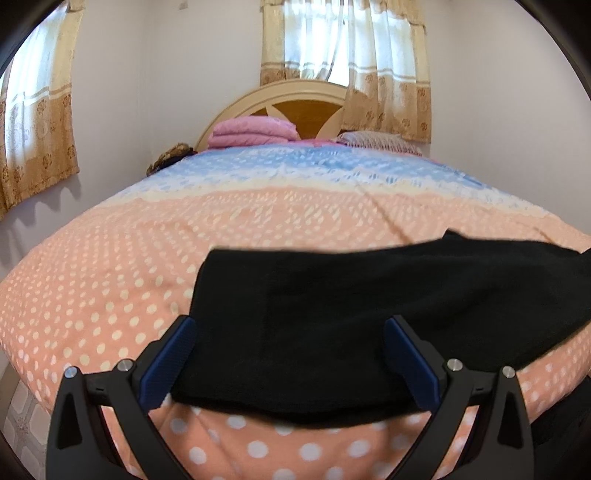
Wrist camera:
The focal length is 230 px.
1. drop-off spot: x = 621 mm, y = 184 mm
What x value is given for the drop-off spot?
The x value given for the drop-off spot is 621 mm.
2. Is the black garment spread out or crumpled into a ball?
It is laid out mostly flat, with a few wrinkles.
3. Which one is less deep in the scene, the black pants at (369,307) or the bed at (111,281)?
The black pants
4. How much greater is the camera distance to the curved headboard at (291,96) than to the folded pink blanket at (253,138)? [centimeters] Roughly is fine.
Roughly 21 cm
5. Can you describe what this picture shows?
A two-fingered gripper with blue pads is in front of a black garment lying on a bed with a polka-dot sheet, in a room with curtained windows.
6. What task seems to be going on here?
Folding clothes
